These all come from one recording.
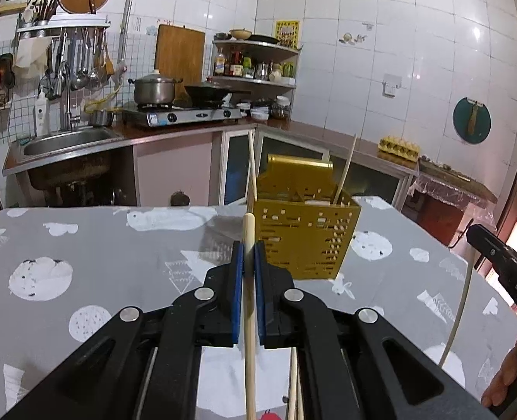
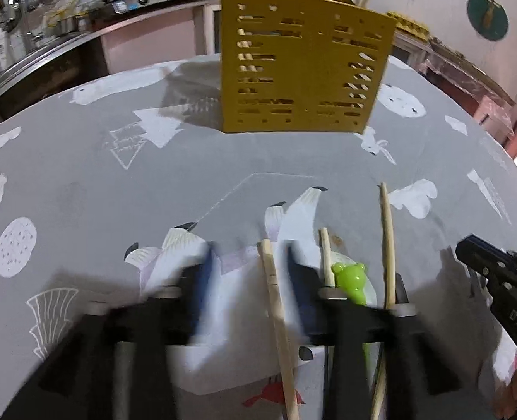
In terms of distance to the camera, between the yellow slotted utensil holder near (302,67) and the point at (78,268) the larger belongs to the yellow slotted utensil holder near (302,67).
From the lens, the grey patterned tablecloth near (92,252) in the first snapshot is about 31.6cm away.
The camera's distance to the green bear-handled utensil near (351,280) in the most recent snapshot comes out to 13.3cm.
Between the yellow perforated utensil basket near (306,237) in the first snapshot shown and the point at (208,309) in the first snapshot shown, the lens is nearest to the point at (208,309) in the first snapshot shown.
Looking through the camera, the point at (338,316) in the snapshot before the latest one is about 6.9cm away.
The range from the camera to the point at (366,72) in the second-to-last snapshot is 150.7cm.
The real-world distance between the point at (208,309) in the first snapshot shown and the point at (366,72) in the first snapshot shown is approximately 200.1cm.
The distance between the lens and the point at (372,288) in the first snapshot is 35.1cm.
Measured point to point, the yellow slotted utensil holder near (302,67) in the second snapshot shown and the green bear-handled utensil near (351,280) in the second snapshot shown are 16.5cm apart.
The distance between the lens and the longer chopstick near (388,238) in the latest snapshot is 16.0cm.
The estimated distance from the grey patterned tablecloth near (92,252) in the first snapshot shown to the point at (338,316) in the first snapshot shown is 38.4cm.
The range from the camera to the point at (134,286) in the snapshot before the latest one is 28.7cm.
